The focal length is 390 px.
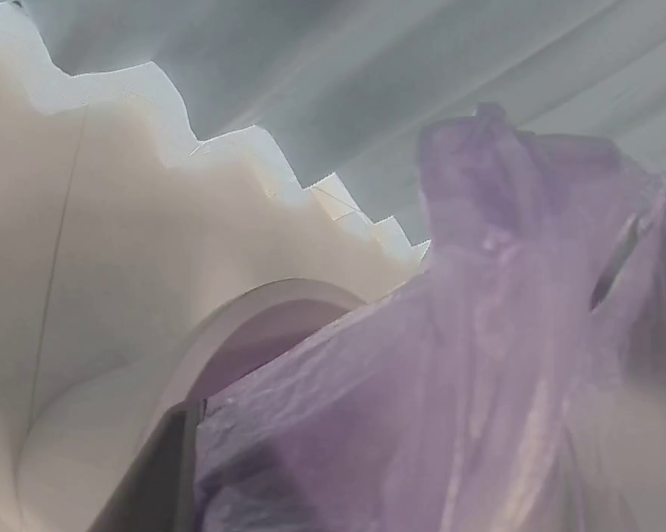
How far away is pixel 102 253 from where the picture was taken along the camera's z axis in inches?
13.79

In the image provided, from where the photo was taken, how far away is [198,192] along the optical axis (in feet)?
1.611

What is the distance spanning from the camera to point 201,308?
1.430ft

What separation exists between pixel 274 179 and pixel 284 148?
2.14 inches

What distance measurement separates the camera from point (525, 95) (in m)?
0.604

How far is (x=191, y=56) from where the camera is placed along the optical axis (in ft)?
1.412

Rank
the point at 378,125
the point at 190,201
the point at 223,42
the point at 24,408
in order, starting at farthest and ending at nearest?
the point at 378,125 > the point at 190,201 > the point at 223,42 > the point at 24,408

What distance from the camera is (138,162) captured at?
423 mm

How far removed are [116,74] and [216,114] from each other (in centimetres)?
15.7

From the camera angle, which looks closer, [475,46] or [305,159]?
[475,46]

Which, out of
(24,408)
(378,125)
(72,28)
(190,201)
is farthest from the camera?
(378,125)

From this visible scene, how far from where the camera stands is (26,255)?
0.280m

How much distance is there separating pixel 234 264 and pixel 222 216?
0.231 ft

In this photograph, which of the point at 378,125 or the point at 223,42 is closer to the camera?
the point at 223,42

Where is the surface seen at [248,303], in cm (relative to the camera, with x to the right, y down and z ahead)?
(-3.5, 1.6, 16.6)

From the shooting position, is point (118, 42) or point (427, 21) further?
point (427, 21)

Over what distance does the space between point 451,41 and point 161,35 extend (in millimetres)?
380

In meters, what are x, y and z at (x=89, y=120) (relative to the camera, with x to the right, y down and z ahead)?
(-0.279, -0.169, 0.375)

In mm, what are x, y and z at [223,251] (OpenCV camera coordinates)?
(-139, -17, 494)

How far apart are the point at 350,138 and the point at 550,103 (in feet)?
1.120

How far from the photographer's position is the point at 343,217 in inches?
31.35

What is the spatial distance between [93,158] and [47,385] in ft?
0.835

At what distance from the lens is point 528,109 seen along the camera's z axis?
61.6 centimetres
